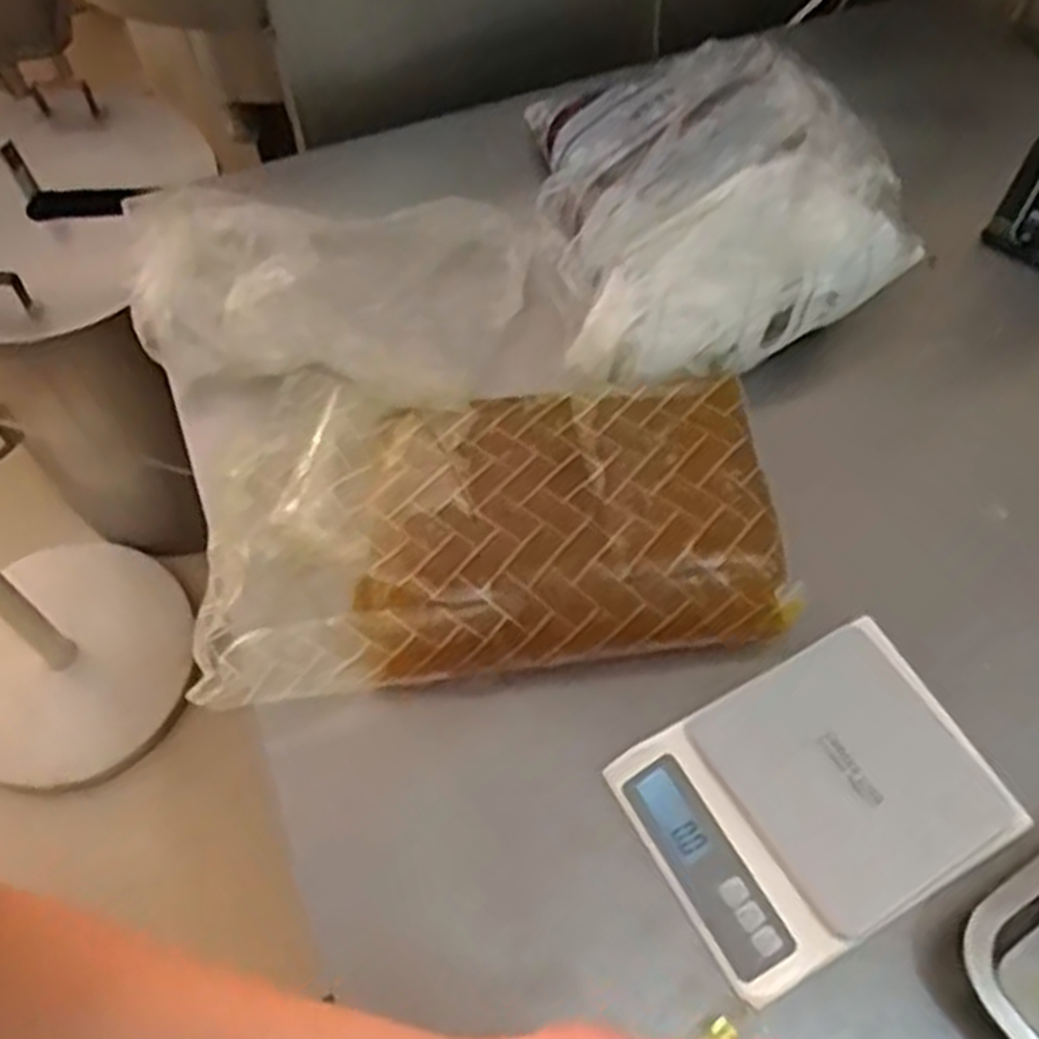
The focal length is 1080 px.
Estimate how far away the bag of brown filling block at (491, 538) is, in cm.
67.7
